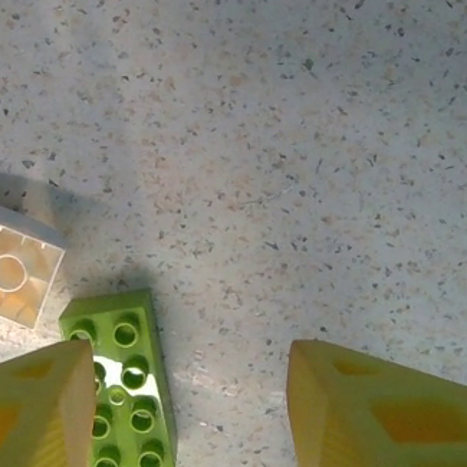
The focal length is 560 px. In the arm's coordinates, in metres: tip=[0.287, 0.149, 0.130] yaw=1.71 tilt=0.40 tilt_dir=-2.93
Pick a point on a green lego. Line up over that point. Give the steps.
Green lego: at (132, 421)
Going straight down, the gripper lands at: (198, 233)
Error right in the picture ≈ -0.023 m
Error up in the picture ≈ -0.064 m
Picture right, in the arm's axes = (cos(yaw), sin(yaw)) = (cos(1.71), sin(1.71)) = (-0.139, 0.990)
Picture up, in the arm's axes = (-sin(yaw), cos(yaw)) = (-0.990, -0.139)
Move = error right × picture right + error up × picture up = -0.023 × (-0.139, 0.990) + (-0.064) × (-0.990, -0.139) = (0.067, -0.014) m
Goal = tip + move = (0.287, 0.149) + (0.067, -0.014) = (0.354, 0.135) m
Length of the move = √(0.067² + (-0.014)²) = 0.068 m
Lined up before moving (within 0.02 m)? 0.068 ≥ 0.02, so no
